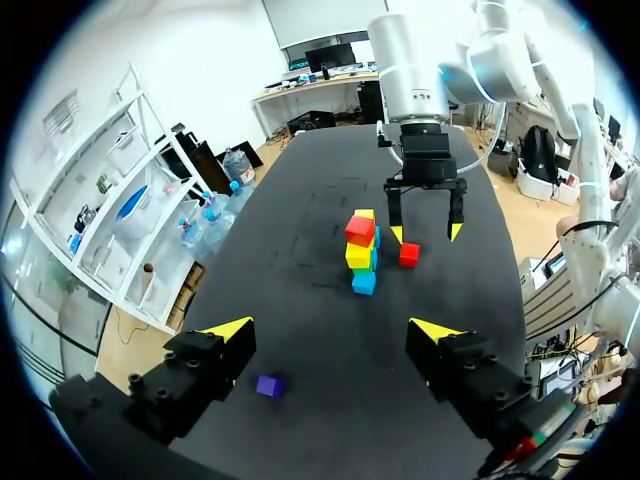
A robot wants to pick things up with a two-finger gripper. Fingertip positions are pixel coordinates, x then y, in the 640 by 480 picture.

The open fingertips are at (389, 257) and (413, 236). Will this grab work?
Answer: No

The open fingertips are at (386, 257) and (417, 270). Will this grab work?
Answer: No

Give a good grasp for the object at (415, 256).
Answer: [[392, 240], [424, 253]]

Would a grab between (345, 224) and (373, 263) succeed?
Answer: Yes

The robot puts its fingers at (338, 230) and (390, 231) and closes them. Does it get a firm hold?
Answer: Yes

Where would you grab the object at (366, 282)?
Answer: [[335, 243], [387, 246]]

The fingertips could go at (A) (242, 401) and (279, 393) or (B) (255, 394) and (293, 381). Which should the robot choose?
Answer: B

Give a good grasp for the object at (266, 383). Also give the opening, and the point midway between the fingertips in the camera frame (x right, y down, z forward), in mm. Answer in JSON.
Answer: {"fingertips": [[270, 406], [276, 365]], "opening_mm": 74, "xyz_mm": [-89, 225, 270]}

